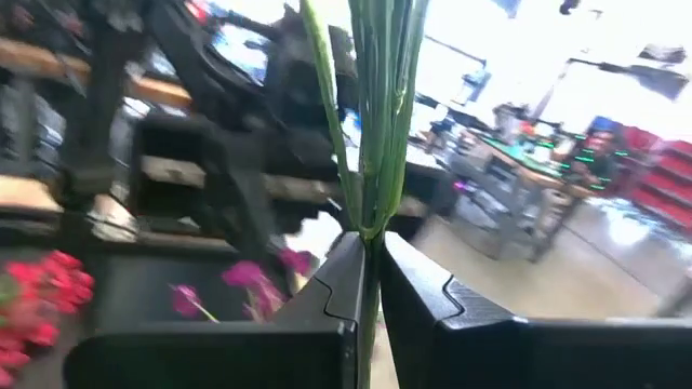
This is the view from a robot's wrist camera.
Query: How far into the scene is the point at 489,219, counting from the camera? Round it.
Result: About 341 centimeters.
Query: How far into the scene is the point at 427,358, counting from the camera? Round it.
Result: About 6 centimeters.
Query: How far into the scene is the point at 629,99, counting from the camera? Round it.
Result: About 362 centimeters.
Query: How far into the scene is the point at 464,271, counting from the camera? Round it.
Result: About 272 centimeters.
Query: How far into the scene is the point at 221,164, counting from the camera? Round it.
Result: About 17 centimeters.
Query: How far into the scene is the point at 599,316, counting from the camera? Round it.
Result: About 278 centimeters.
